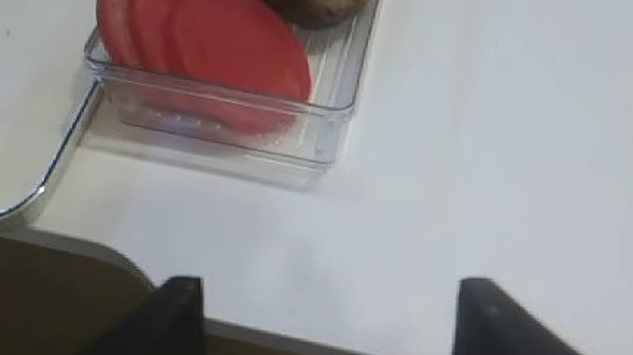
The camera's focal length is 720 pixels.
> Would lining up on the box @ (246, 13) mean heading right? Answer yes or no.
no
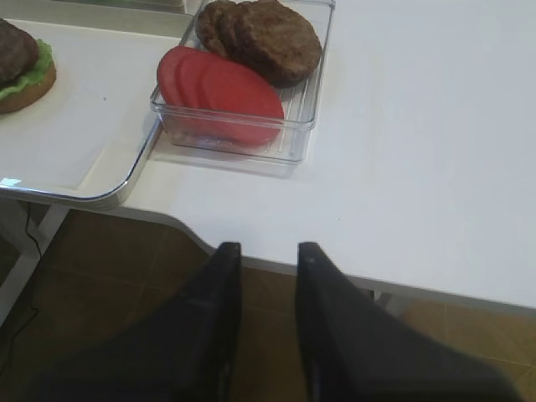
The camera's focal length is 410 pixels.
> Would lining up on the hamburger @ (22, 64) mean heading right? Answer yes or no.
no
